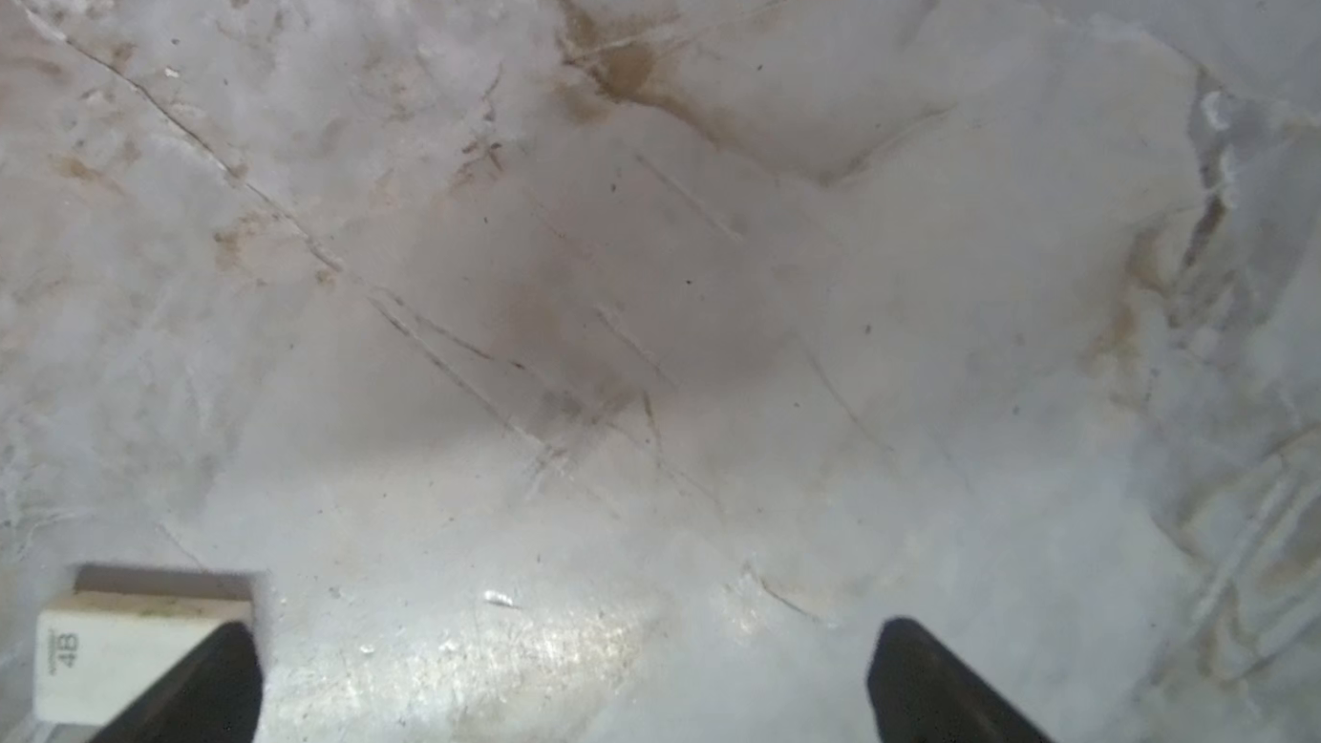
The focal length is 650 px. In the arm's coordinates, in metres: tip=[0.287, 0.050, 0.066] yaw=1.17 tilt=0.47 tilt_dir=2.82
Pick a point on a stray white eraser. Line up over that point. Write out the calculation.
Stray white eraser: at (115, 641)
Where the gripper would land: (583, 527)
Gap right in the picture ~ -0.103 m
Gap up in the picture ~ -0.021 m
Picture right, in the arm's axes = (cos(yaw), sin(yaw)) = (cos(1.17), sin(1.17)) = (0.390, 0.921)
Picture up, in the arm's axes = (-sin(yaw), cos(yaw)) = (-0.921, 0.390)
Move = gap right * picture right + gap up * picture up = -0.103 * (0.390, 0.921) + (-0.021) * (-0.921, 0.390) = (-0.021, -0.103) m
Goal = tip + move = (0.287, 0.050) + (-0.021, -0.103) = (0.266, -0.053) m
Distance to move = sqrt((-0.021)**2 + (-0.103)**2) = 0.105 m
Lined up already (within 0.02 m)? 0.105 >= 0.02, so no
